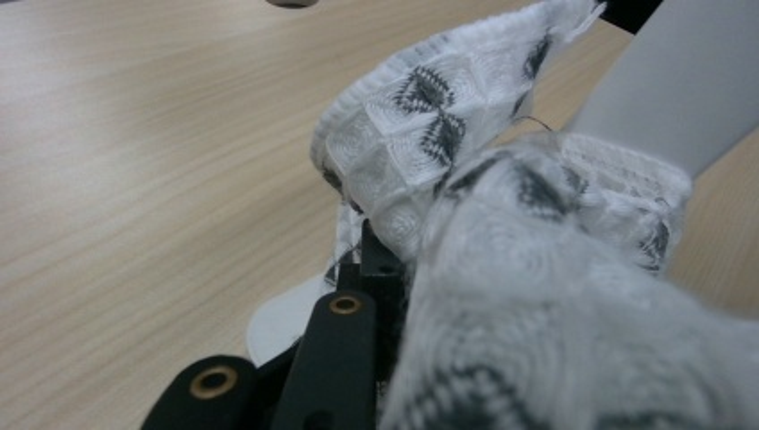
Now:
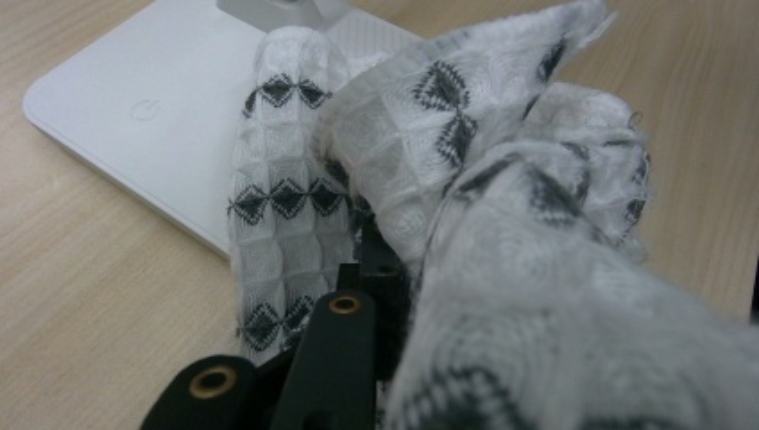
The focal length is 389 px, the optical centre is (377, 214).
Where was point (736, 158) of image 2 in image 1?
out of view
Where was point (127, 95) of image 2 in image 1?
hidden
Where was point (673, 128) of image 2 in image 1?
out of view
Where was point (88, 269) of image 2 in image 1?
out of view
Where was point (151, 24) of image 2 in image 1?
hidden
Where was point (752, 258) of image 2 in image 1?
out of view
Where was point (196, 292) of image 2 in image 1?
out of view
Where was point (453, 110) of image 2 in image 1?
moved
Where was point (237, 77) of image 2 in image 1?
hidden
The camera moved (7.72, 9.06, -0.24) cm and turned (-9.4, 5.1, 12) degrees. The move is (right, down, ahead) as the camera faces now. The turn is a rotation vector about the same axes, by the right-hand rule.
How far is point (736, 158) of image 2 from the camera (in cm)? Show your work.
Match in image 1: out of view, so can't triangulate
Estimated depth ≈ 17.2 cm
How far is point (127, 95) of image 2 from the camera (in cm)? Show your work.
Match in image 1: hidden, so can't triangulate
Estimated depth ≈ 14.2 cm
